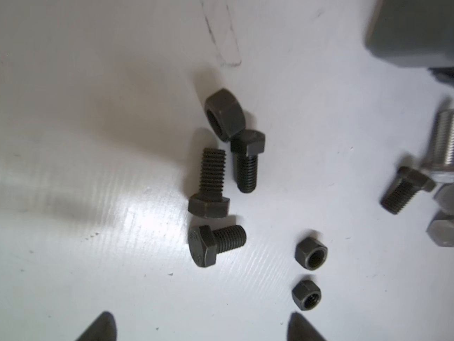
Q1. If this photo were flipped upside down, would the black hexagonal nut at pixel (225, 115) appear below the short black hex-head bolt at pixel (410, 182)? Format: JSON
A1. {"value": "yes"}

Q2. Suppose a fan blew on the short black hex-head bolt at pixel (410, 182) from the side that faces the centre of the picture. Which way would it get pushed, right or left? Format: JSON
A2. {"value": "right"}

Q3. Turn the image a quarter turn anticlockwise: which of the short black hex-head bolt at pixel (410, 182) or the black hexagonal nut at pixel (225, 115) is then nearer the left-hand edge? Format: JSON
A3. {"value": "the black hexagonal nut"}

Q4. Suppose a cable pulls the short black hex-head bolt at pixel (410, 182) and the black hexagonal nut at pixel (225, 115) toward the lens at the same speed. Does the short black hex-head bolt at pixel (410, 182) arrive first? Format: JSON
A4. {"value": "no"}

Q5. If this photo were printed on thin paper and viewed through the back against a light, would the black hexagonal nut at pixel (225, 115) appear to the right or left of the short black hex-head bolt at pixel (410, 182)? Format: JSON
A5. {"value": "right"}

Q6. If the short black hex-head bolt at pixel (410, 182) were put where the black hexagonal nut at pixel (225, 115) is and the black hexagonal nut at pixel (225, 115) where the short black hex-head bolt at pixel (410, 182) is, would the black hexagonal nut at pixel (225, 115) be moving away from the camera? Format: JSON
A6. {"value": "yes"}

